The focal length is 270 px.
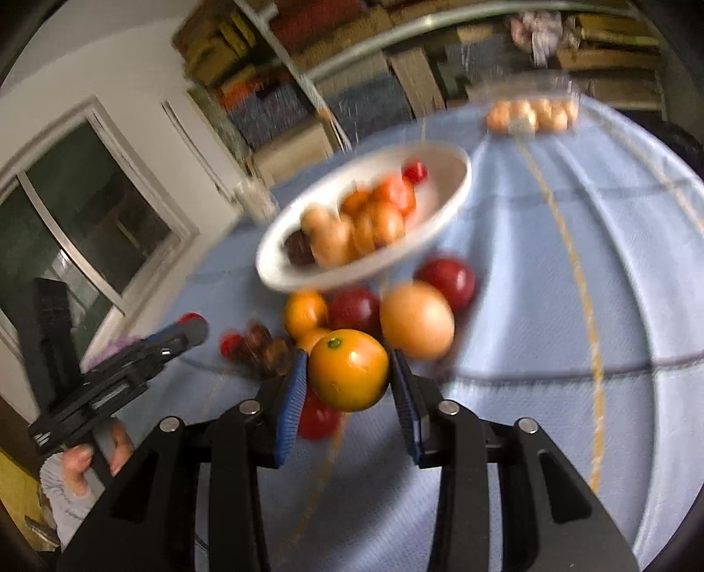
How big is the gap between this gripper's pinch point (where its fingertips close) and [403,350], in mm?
33

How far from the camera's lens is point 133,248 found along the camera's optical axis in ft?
3.879

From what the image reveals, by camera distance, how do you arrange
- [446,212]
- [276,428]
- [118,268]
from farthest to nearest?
[118,268]
[446,212]
[276,428]

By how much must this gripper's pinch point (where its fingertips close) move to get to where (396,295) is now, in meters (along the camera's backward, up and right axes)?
(-0.023, 0.033, 0.027)

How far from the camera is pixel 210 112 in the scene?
1291mm

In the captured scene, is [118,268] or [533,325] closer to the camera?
[533,325]

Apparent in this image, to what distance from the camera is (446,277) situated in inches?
5.96

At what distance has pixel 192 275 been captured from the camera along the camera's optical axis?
1.764ft

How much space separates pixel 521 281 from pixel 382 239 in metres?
0.107

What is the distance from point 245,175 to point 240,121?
383mm

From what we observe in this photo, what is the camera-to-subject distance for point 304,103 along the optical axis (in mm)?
1240

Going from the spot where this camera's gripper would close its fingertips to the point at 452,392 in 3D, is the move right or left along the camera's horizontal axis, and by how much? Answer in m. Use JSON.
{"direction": "right", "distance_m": 0.053}

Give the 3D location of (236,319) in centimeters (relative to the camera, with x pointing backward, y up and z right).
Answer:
(-31.6, -3.7, -13.9)

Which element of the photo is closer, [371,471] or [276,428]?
[276,428]

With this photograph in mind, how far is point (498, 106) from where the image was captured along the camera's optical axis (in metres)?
0.300

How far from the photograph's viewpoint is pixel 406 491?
0.347 feet

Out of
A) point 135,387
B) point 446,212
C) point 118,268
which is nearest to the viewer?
point 135,387

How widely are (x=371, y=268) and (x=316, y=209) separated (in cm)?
13.1

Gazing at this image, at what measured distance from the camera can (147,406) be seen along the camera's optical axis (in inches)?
11.72

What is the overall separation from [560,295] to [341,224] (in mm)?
179

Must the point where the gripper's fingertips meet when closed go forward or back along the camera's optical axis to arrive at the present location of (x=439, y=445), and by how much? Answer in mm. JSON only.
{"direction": "back", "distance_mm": 65}

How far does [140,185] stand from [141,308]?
0.694 m

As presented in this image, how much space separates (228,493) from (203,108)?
1.916 m

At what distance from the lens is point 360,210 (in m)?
0.260

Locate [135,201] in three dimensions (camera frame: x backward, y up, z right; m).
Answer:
(-1.118, 0.500, -1.203)

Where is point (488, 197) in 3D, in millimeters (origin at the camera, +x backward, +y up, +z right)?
(-224, 89, 135)

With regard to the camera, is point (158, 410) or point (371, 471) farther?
point (158, 410)
